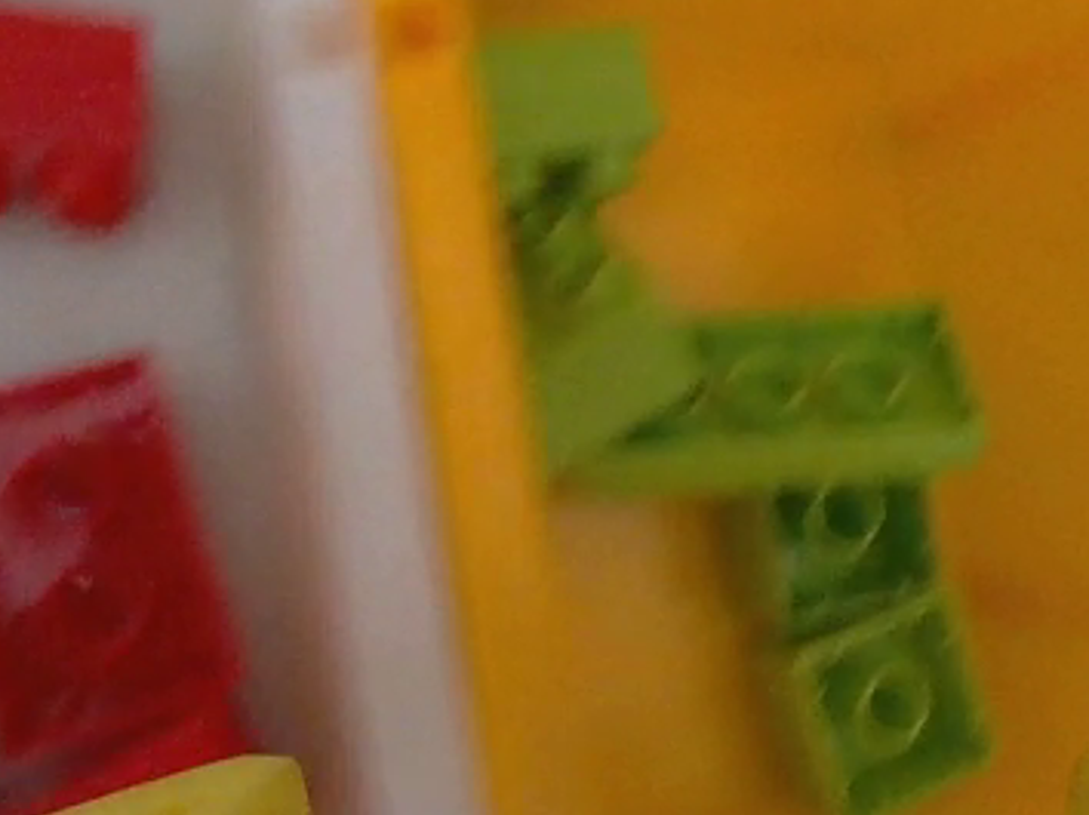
the green brick located at (875, 696) - width (cm) = 3.3
viewer distance to the green brick located at (875, 696) (cm) = 20.6
the green brick located at (875, 696) to the red lego located at (1, 99) straight line (cm) = 15.9
